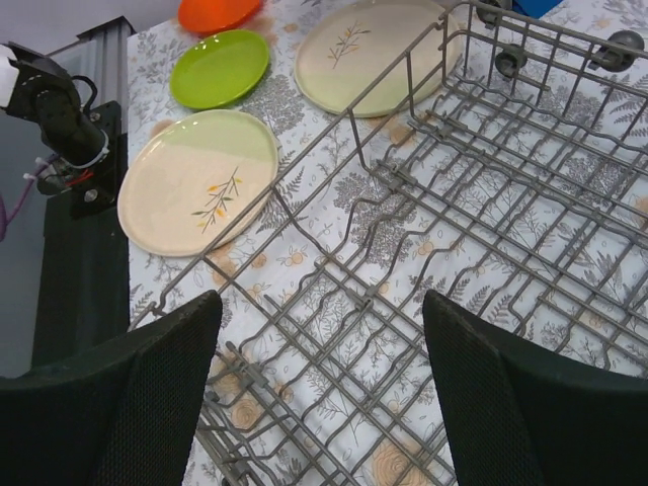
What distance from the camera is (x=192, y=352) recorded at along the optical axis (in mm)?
116

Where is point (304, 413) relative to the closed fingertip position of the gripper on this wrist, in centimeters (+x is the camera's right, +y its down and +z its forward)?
(-1.6, 12.2, 18.8)

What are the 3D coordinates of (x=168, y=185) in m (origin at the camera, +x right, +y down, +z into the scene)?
(-0.194, -0.077, 0.493)

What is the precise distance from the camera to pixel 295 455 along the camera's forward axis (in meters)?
0.333

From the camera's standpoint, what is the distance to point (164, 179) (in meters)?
0.500

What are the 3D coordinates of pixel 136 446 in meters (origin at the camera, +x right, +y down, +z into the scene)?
(-0.039, 0.042, 0.082)

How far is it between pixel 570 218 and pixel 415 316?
16.9 centimetres

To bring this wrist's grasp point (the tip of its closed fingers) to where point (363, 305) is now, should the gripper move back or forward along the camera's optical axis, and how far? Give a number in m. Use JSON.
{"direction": "forward", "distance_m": 0.211}

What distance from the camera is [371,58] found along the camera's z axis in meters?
0.504

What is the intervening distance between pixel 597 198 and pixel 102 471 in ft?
1.377

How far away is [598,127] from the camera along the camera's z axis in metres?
0.394

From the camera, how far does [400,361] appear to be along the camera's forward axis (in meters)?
0.345

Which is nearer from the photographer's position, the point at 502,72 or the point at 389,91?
the point at 502,72

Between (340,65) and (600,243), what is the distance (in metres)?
0.361

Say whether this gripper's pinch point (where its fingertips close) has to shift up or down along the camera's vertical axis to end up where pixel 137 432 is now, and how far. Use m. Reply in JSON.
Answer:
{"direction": "down", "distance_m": 0.020}

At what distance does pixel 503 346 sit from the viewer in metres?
0.090

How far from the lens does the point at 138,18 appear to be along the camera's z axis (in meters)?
0.705

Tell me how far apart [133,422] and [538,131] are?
0.446 m

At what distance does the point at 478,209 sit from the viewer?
1.269 feet

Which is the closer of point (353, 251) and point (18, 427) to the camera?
point (18, 427)

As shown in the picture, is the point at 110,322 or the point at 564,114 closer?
the point at 564,114

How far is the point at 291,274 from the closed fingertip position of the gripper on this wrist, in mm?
261

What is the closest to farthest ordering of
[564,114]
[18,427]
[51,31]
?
[18,427] → [564,114] → [51,31]

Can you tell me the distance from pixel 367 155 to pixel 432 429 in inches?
11.26

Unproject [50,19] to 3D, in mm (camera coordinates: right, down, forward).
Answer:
(-472, -392, 677)

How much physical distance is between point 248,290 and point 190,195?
0.148 m

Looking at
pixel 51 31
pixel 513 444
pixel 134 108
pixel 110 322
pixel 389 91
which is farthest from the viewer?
pixel 51 31
